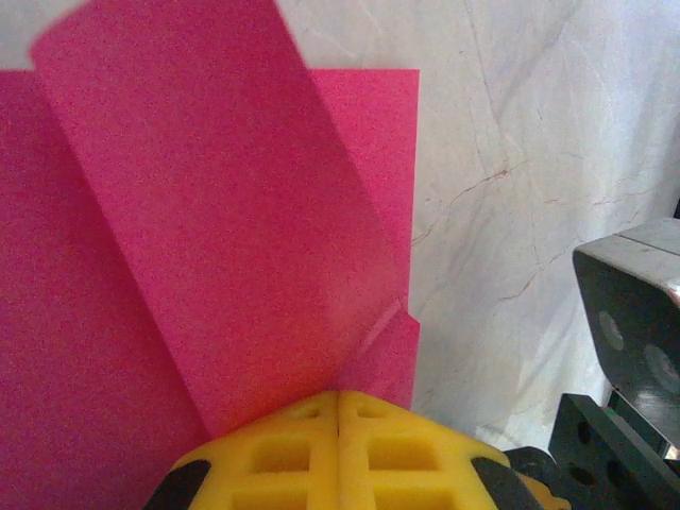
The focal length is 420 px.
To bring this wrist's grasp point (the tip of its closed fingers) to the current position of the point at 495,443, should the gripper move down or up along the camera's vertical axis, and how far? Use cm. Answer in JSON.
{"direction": "down", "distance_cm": 4.6}

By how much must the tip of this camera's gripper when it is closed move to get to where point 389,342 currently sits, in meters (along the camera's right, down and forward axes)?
(0.012, -0.015, 0.006)

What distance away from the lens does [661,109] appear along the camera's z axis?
0.722 feet

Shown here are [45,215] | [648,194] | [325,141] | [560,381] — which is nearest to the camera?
[45,215]

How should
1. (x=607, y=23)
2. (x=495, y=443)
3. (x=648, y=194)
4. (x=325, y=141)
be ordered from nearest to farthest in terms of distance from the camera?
1. (x=325, y=141)
2. (x=607, y=23)
3. (x=495, y=443)
4. (x=648, y=194)

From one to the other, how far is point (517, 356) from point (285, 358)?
0.126 m

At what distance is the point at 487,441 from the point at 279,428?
0.130m

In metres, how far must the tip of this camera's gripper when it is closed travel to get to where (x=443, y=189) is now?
0.058

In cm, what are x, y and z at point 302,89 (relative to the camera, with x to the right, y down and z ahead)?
(-0.5, -2.6, 6.6)

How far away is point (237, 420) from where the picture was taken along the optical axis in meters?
0.074

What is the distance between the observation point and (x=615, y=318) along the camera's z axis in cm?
9.5

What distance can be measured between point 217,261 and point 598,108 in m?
0.162

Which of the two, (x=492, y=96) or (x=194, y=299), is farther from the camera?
(x=492, y=96)

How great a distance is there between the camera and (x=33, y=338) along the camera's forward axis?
0.051 metres

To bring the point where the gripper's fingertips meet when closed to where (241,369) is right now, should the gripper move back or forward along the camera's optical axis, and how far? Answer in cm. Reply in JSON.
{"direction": "back", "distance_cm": 2.1}

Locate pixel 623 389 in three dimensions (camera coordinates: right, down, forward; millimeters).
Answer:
(75, 35, 107)

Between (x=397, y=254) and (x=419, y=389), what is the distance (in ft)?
0.155

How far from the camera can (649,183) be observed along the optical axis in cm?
24.4

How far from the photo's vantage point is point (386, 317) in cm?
9.6

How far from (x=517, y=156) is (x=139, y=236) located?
0.109 metres

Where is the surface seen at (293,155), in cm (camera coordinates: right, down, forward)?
(-0.7, -1.6, 6.7)

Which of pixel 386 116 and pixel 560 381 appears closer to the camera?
pixel 386 116

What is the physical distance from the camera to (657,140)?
0.230 m

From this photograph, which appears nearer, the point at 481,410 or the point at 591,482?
the point at 591,482

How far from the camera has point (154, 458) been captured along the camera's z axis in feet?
0.217

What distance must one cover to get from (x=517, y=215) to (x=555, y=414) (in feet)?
0.524

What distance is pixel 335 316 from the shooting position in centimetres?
8.4
